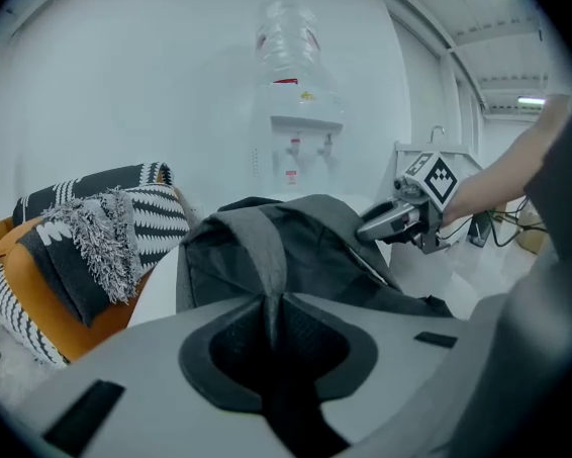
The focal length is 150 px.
The surface at column 347, row 82 and the surface at column 241, row 161 are 79.0 cm apart.
In camera coordinates, the surface at column 135, row 242 has a depth of 23.4 cm.
Between the surface at column 341, row 217 and the surface at column 241, row 161, the nearer to the camera turns out to be the surface at column 341, row 217.
The surface at column 298, row 179 is at a depth of 47.4 cm.
The distance of the surface at column 341, row 217 from the surface at column 135, row 242 is about 40.5 cm.
In terms of distance to the camera, between the surface at column 289, row 116 and the surface at column 375, row 230 the larger belongs to the surface at column 289, row 116.
The image puts the surface at column 347, row 82 at a depth of 63.3 cm.
